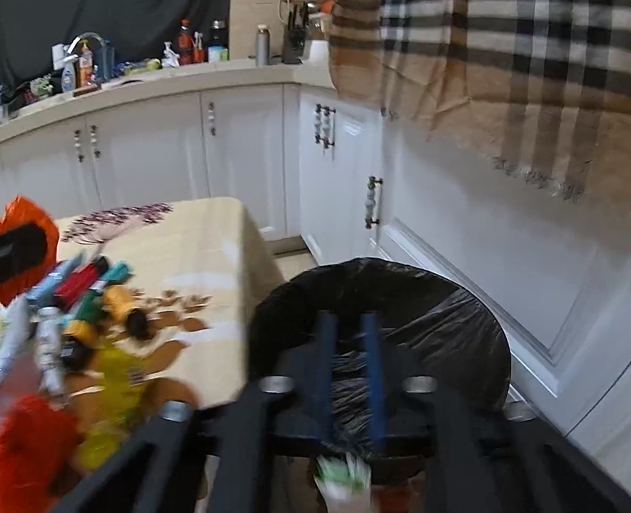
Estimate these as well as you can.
distance camera the yellow wrapper at 111,392
[a] 15 cm
[b] 22 cm
a
For this image, determine the depth of the bin at 402,313.
[a] 43 cm
[b] 67 cm
a
So how far away from us is the spot at 398,313 in this picture?
[a] 43 cm
[b] 21 cm
a
From this vantage point, how far off is the spot at 138,155?
[a] 100 cm
[b] 217 cm
a
Which lies at a shorter distance from the camera: the spot at 513,24 or the spot at 505,175?
[a] the spot at 513,24
[b] the spot at 505,175
a
distance camera the spot at 541,234
[a] 4 cm
[b] 8 cm
[c] 16 cm
[d] 31 cm
d
From where this photo was taken, how far away is the spot at 491,155?
[a] 30 cm
[b] 47 cm
[c] 74 cm
a
